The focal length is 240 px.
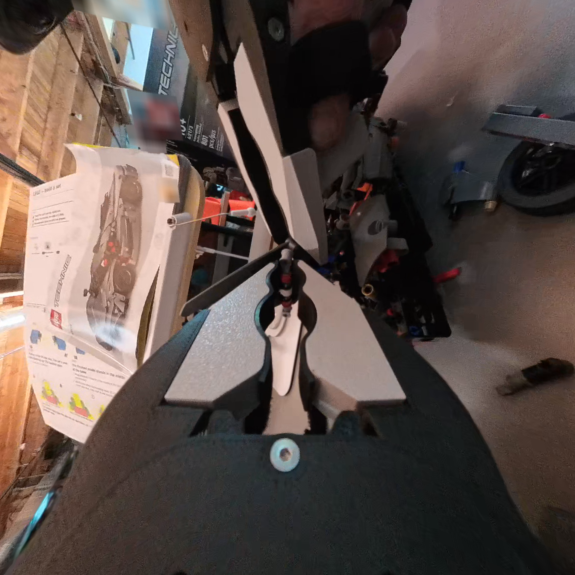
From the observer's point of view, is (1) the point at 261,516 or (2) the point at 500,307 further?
(2) the point at 500,307

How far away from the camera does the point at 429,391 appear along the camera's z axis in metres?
0.065

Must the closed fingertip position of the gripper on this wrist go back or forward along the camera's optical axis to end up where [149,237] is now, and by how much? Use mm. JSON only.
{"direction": "forward", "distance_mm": 137}

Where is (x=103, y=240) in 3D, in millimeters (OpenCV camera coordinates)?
(-242, -62, 317)

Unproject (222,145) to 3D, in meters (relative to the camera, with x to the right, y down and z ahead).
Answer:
(-0.119, -0.259, 0.442)

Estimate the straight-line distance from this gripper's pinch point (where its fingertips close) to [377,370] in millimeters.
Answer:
94

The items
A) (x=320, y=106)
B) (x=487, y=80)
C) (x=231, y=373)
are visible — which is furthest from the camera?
(x=487, y=80)

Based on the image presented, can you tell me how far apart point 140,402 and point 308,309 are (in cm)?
6.3

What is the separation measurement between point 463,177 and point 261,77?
5.31 inches

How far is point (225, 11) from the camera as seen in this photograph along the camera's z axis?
0.087 metres

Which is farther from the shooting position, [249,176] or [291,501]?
[249,176]

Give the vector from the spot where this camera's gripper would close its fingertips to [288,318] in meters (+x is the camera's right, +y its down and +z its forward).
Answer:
(0.001, 0.062, 0.210)

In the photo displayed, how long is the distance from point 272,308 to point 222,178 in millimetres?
460

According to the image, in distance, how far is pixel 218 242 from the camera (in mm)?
1328

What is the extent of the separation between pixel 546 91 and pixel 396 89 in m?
0.141

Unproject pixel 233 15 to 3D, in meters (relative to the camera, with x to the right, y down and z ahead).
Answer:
(-0.019, -0.096, 0.085)

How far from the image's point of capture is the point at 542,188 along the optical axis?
0.114 metres

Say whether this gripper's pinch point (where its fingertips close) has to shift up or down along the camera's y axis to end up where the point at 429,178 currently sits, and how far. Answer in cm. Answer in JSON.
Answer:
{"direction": "up", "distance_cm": 6.7}

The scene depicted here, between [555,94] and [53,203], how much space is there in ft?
1.892

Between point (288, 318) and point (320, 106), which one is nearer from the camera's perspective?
point (320, 106)

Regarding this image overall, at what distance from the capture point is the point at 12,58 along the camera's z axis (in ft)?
10.141

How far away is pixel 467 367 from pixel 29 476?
26.505 feet

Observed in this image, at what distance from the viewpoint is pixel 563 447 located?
4.06 inches

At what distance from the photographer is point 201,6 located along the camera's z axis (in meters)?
0.093

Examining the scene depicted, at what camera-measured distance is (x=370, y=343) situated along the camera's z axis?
0.080 m

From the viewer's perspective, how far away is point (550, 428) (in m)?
0.107

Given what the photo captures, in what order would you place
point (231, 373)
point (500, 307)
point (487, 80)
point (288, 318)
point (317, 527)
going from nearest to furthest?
point (317, 527) < point (231, 373) < point (500, 307) < point (487, 80) < point (288, 318)
